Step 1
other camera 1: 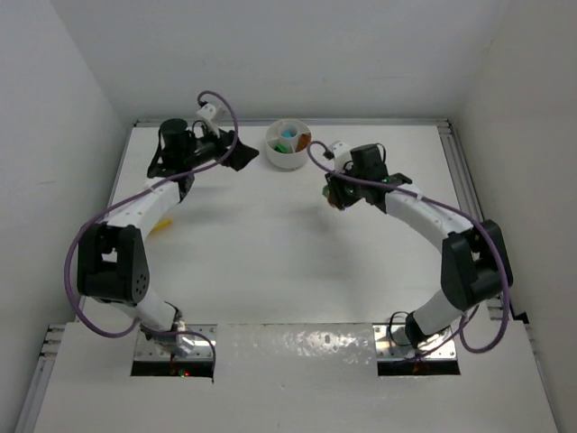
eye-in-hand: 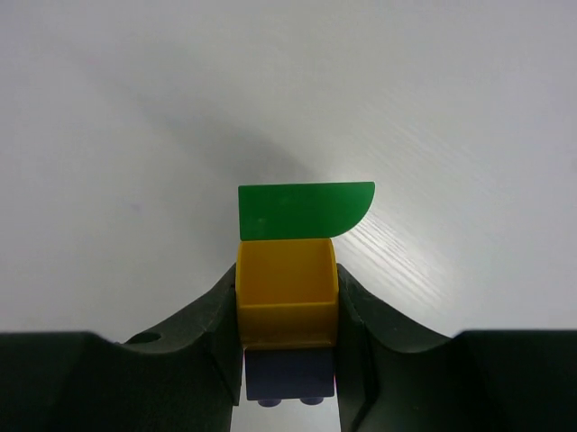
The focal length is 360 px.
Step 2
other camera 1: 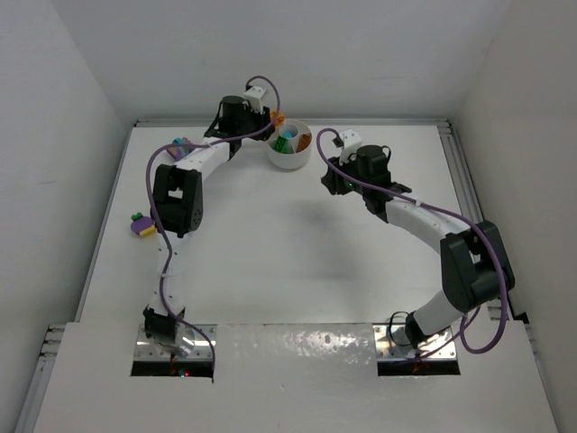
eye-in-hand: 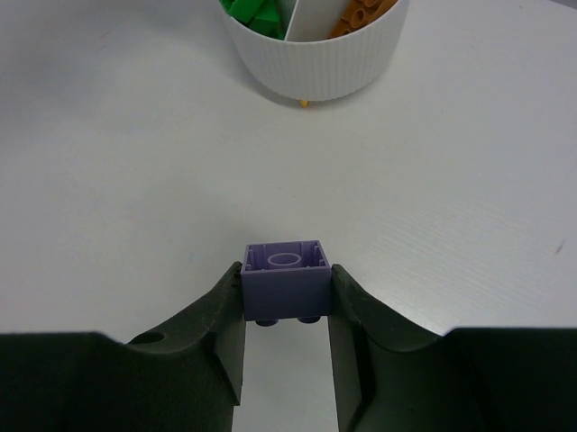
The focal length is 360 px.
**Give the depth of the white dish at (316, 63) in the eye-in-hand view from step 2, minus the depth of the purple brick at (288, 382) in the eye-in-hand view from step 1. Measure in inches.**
5.1 inches

